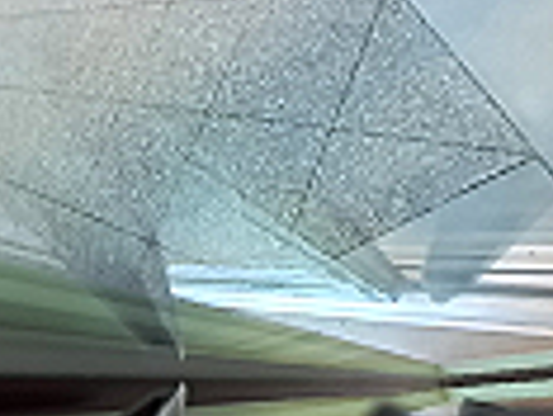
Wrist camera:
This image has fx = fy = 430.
### Pick the farther one: point (x=300, y=101) or point (x=49, y=106).
point (x=49, y=106)

### Along the optical axis, what's the offset from point (x=385, y=120) to point (x=186, y=234) (centimeters)?
26.8

### Compute the depth of point (x=352, y=219) in camera coordinates. (in centimeters)
111.6

### What depth does the camera see point (x=408, y=234) at (centimeters)?
106.1

